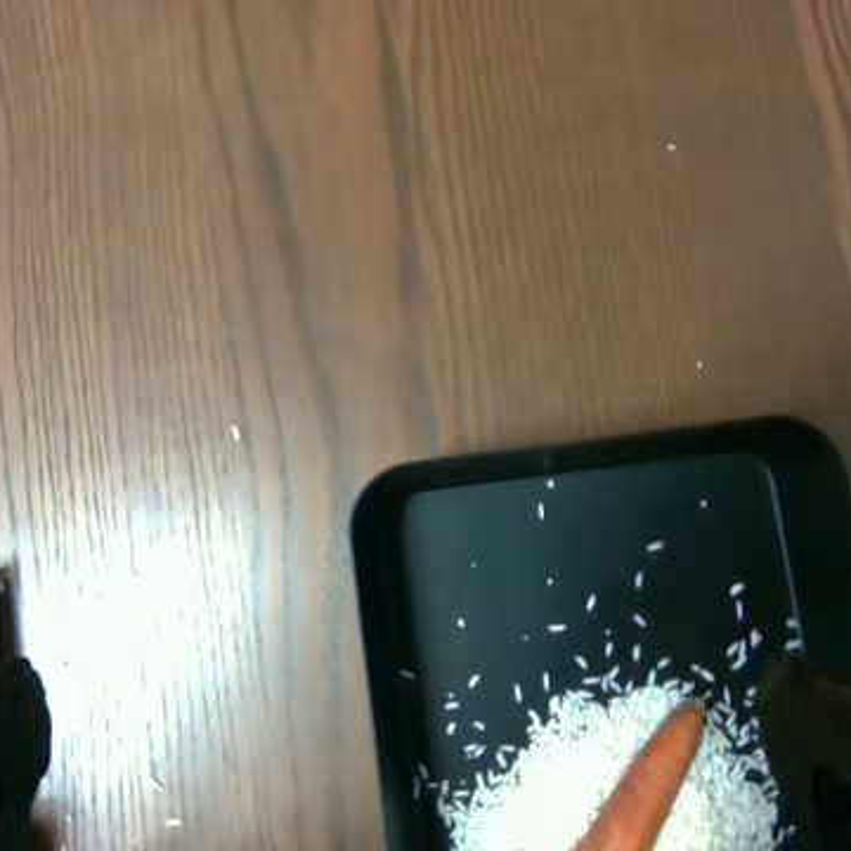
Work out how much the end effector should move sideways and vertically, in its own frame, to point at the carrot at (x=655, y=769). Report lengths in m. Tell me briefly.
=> Go 0.099 meters to the right and 0.176 meters down.
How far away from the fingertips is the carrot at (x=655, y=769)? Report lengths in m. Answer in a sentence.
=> From the end effector fingertips to the carrot at (x=655, y=769) it is 0.243 meters.
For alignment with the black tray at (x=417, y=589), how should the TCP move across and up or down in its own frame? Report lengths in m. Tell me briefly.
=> It's 0.008 meters to the right and 0.131 meters down.
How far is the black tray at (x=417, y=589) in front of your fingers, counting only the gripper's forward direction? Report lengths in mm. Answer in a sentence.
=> The fingertips would come level with the black tray at (x=417, y=589) after a forward move of 189 millimeters.
